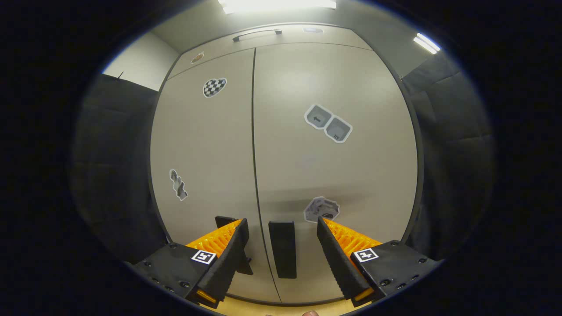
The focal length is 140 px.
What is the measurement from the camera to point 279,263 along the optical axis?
5.99 inches

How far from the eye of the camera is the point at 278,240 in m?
0.149

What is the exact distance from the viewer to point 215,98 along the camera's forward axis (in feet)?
0.640

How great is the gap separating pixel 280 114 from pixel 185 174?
18.8 cm

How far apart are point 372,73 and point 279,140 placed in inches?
8.75

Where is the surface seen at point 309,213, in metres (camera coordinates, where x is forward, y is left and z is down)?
(0.175, -0.036, 0.079)

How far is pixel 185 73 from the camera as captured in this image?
210 millimetres

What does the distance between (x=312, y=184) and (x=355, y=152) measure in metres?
0.076

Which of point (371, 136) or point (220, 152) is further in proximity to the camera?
point (220, 152)

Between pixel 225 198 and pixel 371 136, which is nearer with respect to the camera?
pixel 371 136

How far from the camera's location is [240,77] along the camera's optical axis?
191 millimetres

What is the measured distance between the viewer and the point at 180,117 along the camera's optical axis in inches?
8.00

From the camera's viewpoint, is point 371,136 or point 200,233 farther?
point 200,233

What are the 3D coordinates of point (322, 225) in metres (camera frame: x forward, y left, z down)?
(0.130, -0.042, 0.077)

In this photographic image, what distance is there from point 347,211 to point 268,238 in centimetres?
12.4

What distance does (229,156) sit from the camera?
0.189 metres

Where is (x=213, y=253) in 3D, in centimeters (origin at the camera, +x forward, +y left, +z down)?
(6.5, 4.5, 6.9)

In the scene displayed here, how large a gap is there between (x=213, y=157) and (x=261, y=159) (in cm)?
7.7

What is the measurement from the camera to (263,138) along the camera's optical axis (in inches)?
7.23

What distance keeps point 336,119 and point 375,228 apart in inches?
7.74

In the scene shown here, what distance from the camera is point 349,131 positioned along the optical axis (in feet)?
0.557
